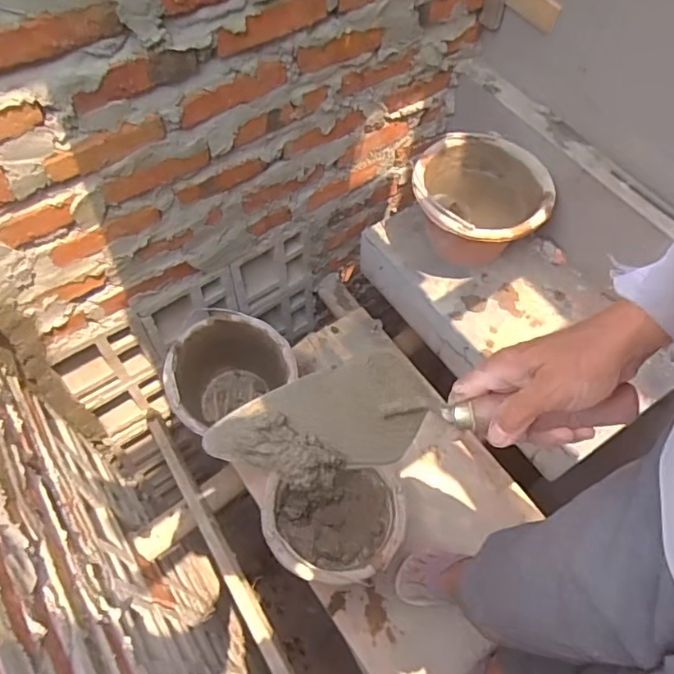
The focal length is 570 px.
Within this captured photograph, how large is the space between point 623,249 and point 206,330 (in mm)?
809

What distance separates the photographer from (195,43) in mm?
743

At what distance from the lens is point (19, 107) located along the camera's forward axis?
0.677 metres

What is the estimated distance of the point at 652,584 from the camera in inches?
16.49

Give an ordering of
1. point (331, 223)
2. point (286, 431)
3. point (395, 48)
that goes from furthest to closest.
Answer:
point (331, 223)
point (395, 48)
point (286, 431)

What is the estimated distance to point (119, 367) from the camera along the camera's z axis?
3.753ft

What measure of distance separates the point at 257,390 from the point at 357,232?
42.4 cm

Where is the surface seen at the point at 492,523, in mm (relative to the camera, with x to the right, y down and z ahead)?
(312, 375, 1143)

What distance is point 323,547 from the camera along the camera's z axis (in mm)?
954

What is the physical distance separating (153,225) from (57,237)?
148mm

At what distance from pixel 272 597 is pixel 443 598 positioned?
70.83 inches

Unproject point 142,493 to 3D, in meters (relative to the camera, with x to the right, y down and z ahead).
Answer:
(-0.544, 0.437, 1.590)

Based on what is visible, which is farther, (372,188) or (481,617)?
(372,188)

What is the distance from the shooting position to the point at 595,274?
1110mm

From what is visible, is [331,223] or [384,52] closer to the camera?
[384,52]

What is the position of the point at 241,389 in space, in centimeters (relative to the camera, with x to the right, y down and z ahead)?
(-20.5, 11.3, 121.9)

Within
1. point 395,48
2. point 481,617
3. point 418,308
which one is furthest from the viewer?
point 418,308

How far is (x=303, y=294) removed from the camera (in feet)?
4.485

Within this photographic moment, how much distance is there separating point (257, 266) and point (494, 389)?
84.4 centimetres

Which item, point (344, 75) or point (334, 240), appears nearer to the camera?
point (344, 75)

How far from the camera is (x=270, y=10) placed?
0.780 m

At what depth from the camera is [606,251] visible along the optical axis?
1.094 metres

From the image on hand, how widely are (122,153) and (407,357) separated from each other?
77.9 centimetres
